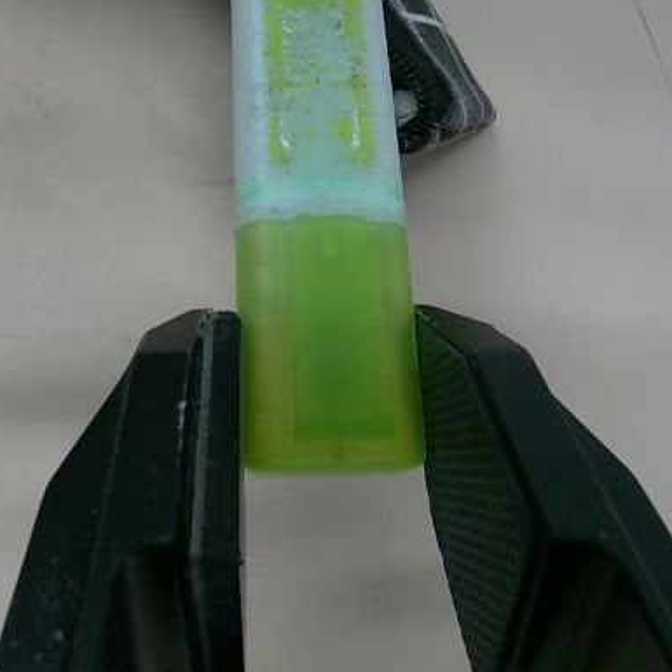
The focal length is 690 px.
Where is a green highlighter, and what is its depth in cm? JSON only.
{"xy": [327, 301], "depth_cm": 9.1}
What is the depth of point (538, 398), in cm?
7.0
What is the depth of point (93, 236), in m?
0.192
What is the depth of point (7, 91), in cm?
19.9
